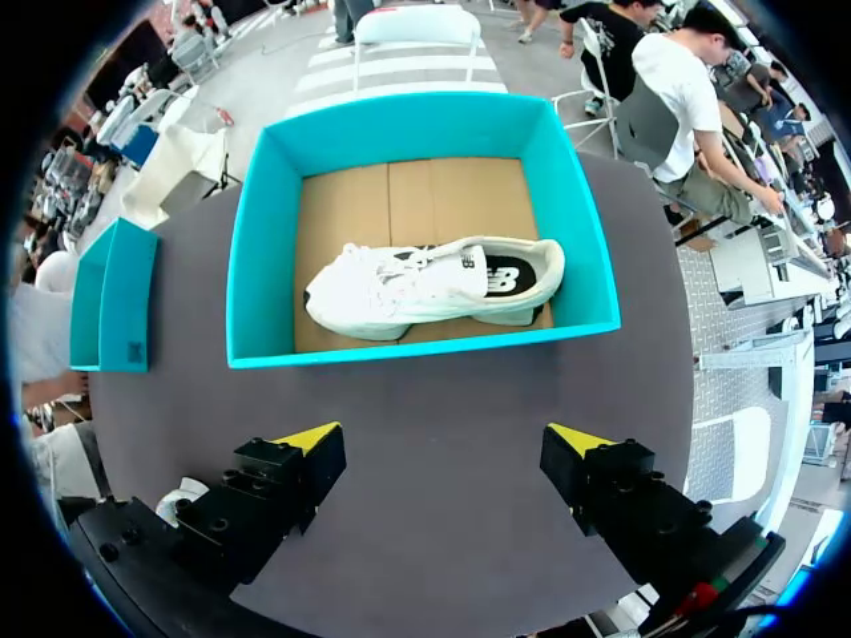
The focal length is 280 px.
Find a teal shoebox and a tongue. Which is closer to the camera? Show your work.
Teal shoebox: at (418, 125), depth ≈ 30.0 cm
Tongue: at (462, 271), depth ≈ 25.8 cm
Depths: 25.8 < 30.0
Closer: tongue
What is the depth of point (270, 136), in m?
0.247
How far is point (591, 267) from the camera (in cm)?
25.8
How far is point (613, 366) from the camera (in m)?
0.362
